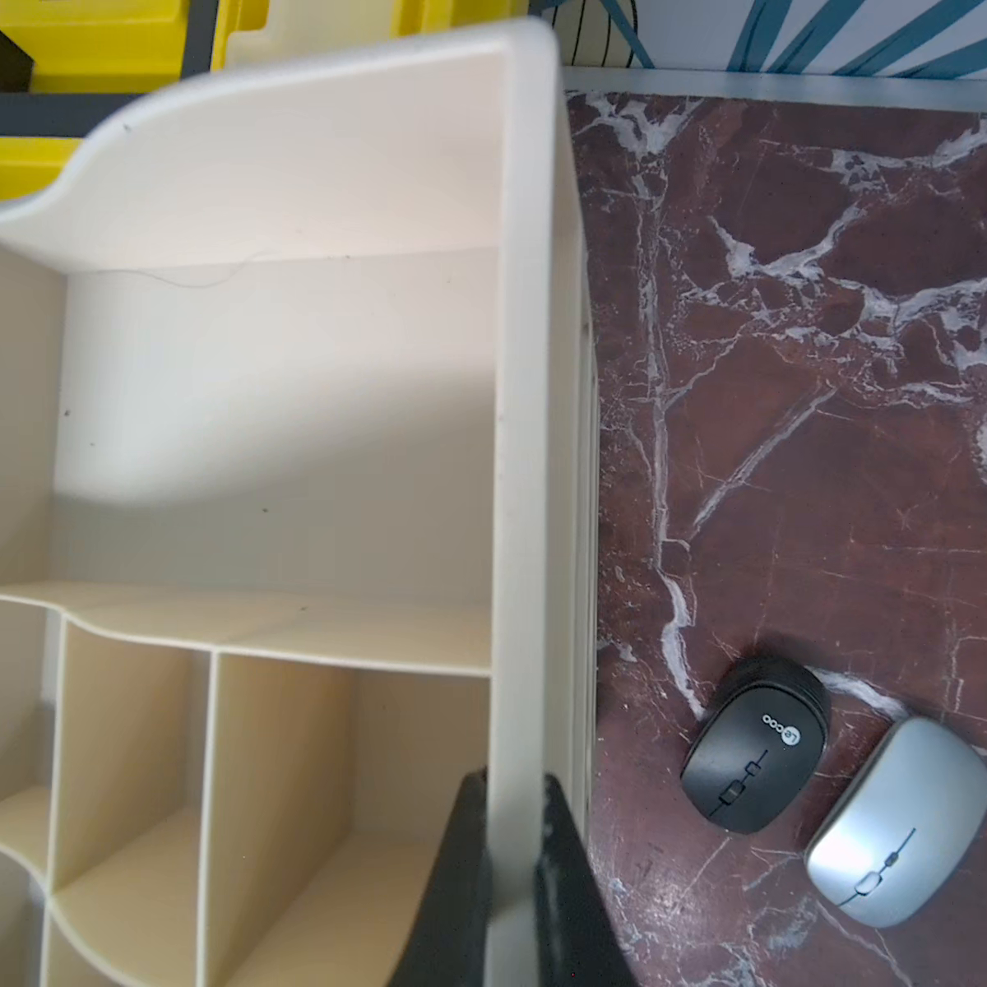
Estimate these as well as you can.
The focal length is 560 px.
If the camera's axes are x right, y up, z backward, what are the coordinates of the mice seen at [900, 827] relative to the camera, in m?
(0.215, -0.173, -0.301)

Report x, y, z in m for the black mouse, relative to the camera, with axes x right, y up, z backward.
(0.142, -0.137, -0.310)

